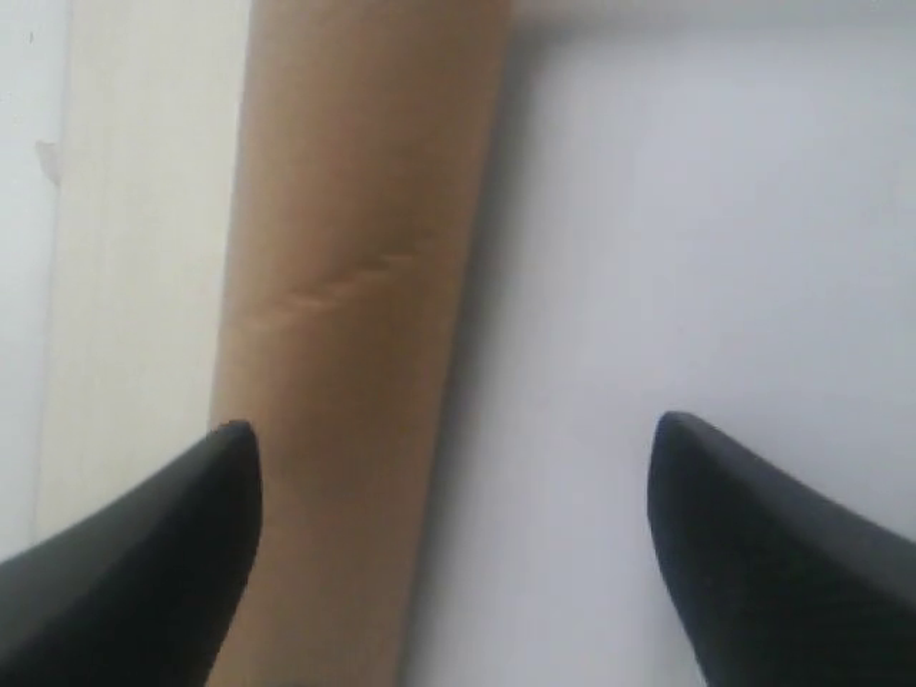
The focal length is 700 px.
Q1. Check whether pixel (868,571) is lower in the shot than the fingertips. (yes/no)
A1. yes

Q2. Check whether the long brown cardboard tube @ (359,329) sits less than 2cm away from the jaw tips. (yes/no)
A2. no

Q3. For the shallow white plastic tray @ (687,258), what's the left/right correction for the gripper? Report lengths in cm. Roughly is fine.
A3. right by 4cm

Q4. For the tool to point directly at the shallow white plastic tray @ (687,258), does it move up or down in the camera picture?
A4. up

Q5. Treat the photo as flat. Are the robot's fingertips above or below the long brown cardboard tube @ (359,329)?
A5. below

